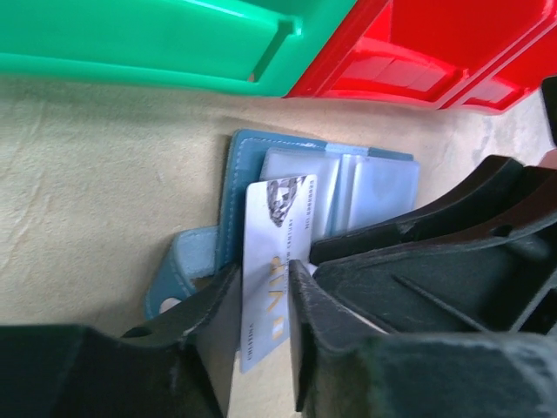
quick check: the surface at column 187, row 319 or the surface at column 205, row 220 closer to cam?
surface at column 187, row 319
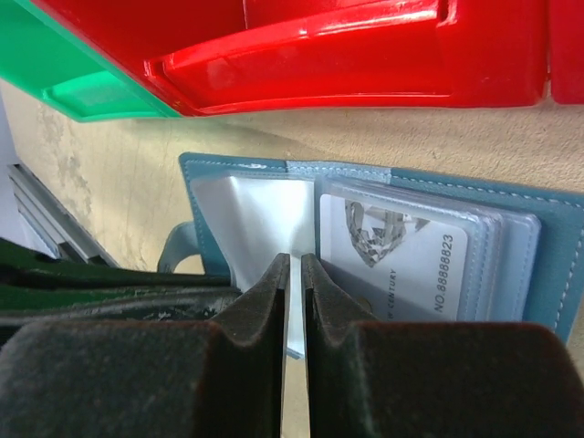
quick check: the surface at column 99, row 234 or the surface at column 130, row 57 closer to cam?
surface at column 130, row 57
